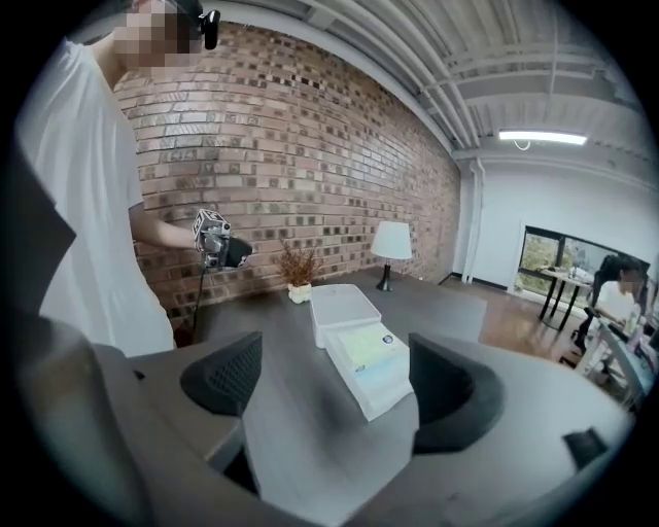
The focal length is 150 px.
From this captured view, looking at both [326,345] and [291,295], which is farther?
[291,295]

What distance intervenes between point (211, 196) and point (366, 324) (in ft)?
2.482

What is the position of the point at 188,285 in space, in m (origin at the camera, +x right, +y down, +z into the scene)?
(-0.622, 0.108, 0.535)

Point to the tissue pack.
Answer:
[372,350]

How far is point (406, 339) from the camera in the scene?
442mm

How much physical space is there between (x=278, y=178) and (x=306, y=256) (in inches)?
16.84

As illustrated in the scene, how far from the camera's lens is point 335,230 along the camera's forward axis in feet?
3.046

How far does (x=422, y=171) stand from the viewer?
1.448m

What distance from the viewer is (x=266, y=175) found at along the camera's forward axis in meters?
0.631

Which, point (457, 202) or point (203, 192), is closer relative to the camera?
point (203, 192)

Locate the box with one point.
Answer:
(345, 304)

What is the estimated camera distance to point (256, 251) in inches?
27.15

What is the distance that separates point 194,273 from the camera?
1.773ft

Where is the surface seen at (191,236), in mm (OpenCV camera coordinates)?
(-384, -68, 337)

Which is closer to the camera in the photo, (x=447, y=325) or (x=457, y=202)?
(x=447, y=325)

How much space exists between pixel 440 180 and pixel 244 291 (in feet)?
8.542

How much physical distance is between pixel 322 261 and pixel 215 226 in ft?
2.081

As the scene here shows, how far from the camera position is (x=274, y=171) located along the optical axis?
2.125 ft

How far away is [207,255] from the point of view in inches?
13.65
